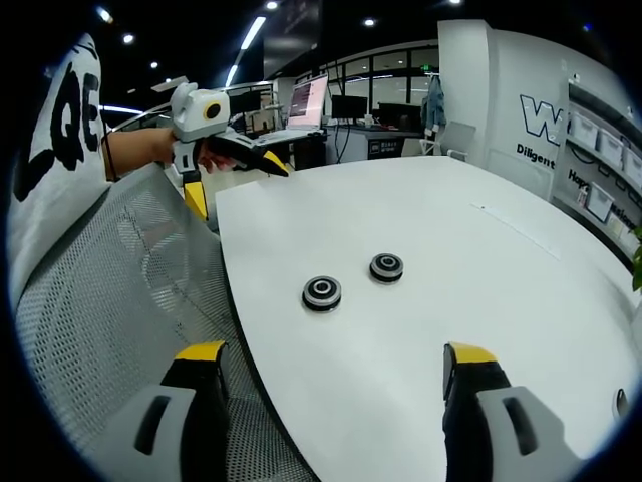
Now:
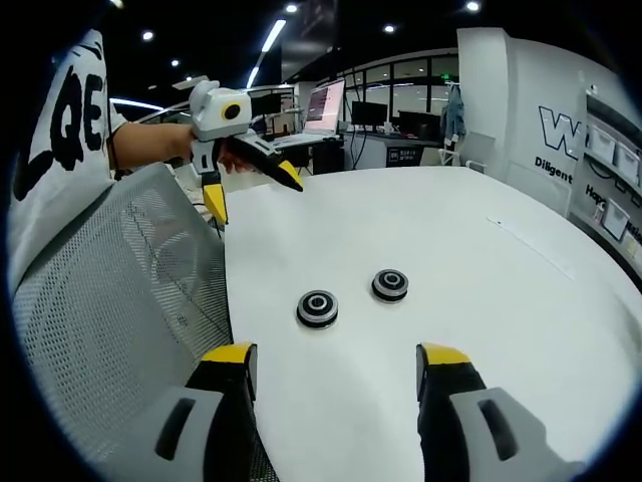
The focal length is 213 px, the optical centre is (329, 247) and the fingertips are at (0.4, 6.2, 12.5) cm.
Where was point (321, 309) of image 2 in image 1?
[326, 293]
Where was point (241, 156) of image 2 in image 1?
[223, 152]
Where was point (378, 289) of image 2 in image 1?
[376, 271]
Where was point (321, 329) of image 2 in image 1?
[327, 313]
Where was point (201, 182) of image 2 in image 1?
[182, 181]
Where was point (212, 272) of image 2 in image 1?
[202, 274]
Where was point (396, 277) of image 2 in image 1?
[392, 260]
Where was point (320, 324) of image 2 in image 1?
[326, 308]
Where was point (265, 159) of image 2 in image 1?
[250, 151]
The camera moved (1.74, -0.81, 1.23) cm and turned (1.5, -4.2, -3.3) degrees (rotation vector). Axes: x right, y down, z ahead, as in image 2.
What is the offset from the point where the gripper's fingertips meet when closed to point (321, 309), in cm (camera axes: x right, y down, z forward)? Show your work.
Match in image 1: (326, 293)
Lens distortion: small
Without the rotation = (326, 293) rotated by (-1.5, 4.2, 3.3) degrees = (339, 299)
Shift in x = 339 - 321 = 18 px
Pixels from centre = 339 - 329 = 10 px
Depth = (focal length * move right - pixels from centre * move ahead) / shift = (213 * 1.74 - 10 * 1.23) / 18 = (370.62 - 12.3) / 18 = 358.32 / 18 = 19.9 cm
Right of the camera ≈ -0.8 cm
Down from the camera ≈ 6.0 cm
Offset = (right, down, depth) - fingertips = (-0.8, 6.0, 19.9) - (0.4, 6.2, 12.5) = (-1.2, -0.2, 7.4) cm
Between the fingers? no
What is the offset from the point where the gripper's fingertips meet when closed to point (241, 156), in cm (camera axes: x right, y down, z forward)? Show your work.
Match in image 1: (223, 152)
Lens distortion: too large to triangulate
Depth by eye ≈ 26.2 cm
Right of the camera ≈ -12.4 cm
Down from the camera ≈ -12.8 cm
Offset = (right, down, depth) - fingertips = (-12.4, -12.8, 26.2) - (0.4, 6.2, 12.5) = (-12.8, -19.0, 13.7) cm
Between the fingers? no
